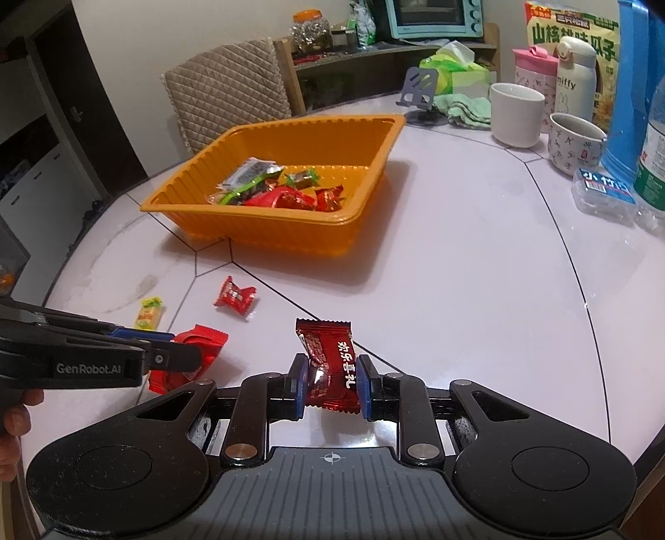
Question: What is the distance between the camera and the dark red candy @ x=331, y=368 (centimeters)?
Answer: 14.2 cm

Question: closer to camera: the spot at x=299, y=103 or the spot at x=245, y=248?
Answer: the spot at x=245, y=248

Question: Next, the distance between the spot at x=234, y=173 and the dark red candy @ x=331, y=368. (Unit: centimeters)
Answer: 34.2 cm

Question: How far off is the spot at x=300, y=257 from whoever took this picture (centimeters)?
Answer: 29.9 cm

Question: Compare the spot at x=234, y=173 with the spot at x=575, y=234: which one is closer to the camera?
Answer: the spot at x=575, y=234

